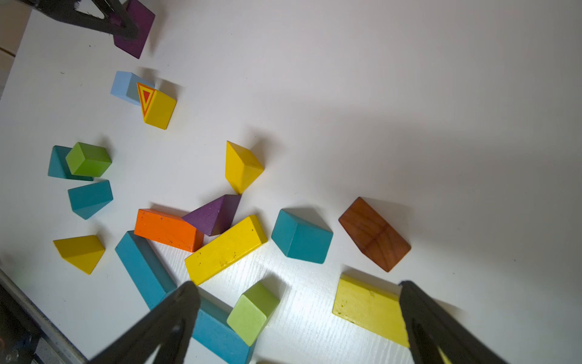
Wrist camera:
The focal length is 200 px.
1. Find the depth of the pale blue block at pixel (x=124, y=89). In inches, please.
Approximately 10.0 in.
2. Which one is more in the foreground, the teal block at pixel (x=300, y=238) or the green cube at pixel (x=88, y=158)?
The teal block is nearer the lens.
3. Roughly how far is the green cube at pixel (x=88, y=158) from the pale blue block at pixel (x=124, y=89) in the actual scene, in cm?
Close to 9.6 cm.
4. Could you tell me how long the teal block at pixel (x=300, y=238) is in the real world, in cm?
5.5 cm, roughly.
